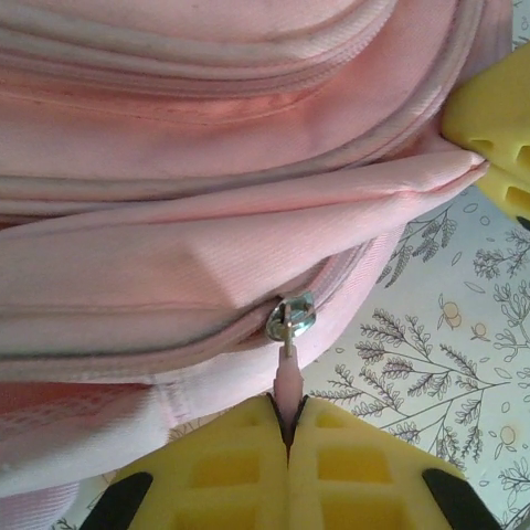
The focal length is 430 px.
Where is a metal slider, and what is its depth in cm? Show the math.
Location: (292, 316)
Opposite edges: (271, 340), (312, 297)
Apparent size = sqrt((312 - 271)^2 + (340 - 297)^2) = 59 px
Physical size ≈ 1.5 cm
Distance = focal length * physical size / apparent size = 430 * 1.5 / 59 = 10.9 cm
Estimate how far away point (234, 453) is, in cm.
7.1
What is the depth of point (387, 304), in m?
0.216
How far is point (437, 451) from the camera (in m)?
0.205
